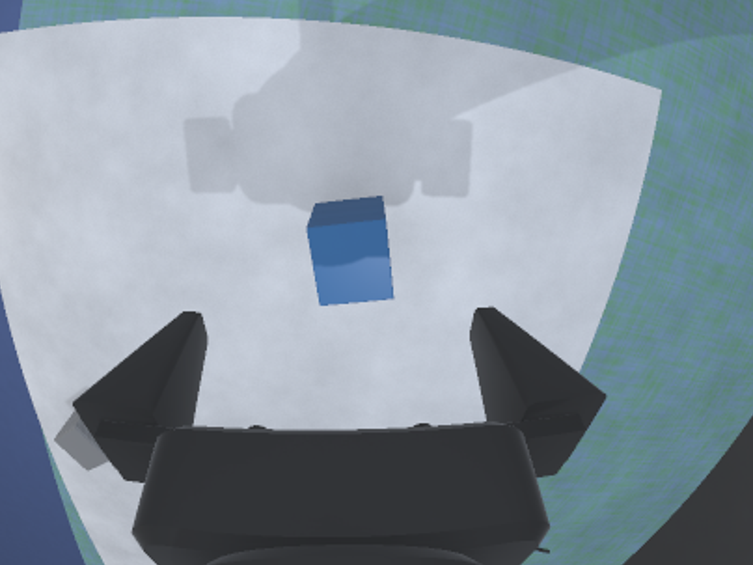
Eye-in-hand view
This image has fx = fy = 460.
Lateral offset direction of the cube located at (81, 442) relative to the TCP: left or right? Left
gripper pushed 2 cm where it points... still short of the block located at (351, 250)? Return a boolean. True
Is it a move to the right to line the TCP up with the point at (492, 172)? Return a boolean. True
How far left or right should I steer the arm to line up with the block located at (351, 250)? 0.6 cm right
